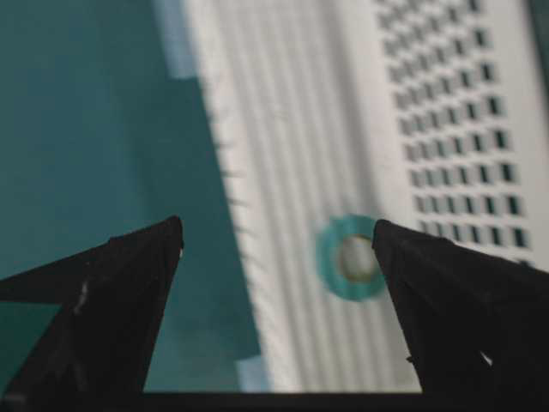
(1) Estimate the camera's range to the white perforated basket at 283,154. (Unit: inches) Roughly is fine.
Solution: 14 in.
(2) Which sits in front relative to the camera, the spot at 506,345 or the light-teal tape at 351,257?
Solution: The spot at 506,345 sits closer.
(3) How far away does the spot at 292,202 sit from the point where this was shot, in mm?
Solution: 347 mm, roughly.
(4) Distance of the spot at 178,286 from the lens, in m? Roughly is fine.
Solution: The spot at 178,286 sits about 0.34 m away.
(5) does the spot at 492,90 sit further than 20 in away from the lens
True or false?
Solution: False
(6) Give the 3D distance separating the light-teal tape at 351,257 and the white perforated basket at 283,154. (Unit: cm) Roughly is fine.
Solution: About 8 cm.
